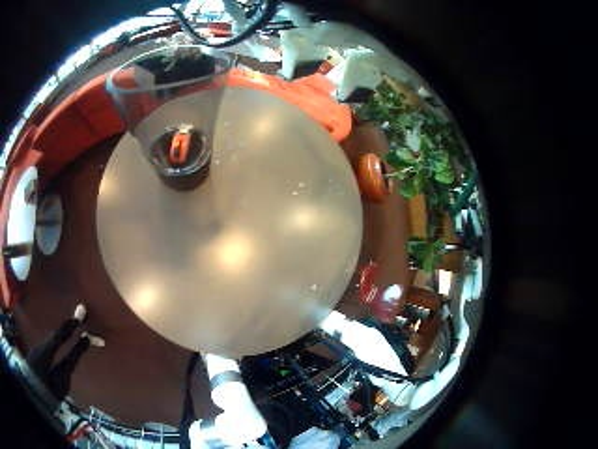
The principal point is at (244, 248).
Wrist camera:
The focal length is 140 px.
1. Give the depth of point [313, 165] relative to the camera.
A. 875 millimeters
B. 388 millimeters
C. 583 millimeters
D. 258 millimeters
B. 388 millimeters
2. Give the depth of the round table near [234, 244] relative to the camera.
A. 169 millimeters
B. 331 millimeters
B. 331 millimeters
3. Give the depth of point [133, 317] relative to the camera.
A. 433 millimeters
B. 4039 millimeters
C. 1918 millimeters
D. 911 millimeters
D. 911 millimeters
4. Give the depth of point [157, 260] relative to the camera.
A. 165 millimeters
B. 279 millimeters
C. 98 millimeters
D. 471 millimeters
B. 279 millimeters
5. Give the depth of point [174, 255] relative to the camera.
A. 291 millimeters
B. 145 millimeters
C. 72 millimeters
A. 291 millimeters
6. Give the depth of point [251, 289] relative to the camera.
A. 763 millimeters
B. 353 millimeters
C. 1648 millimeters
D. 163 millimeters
B. 353 millimeters
